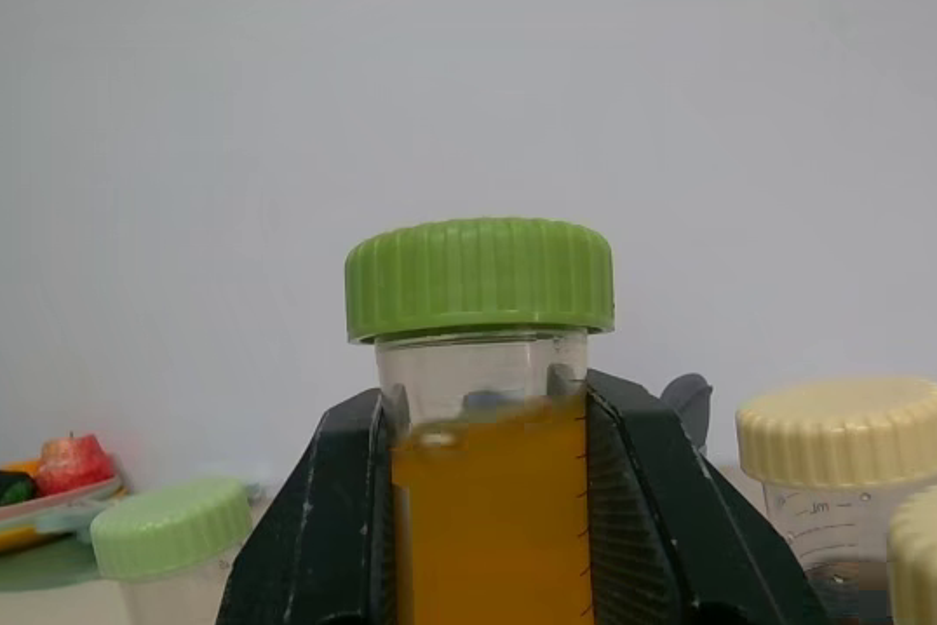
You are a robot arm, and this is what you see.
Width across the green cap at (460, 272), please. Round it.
1 centimeter.
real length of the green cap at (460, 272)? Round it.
3 centimeters.
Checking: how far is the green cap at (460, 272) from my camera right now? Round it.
7 centimeters.
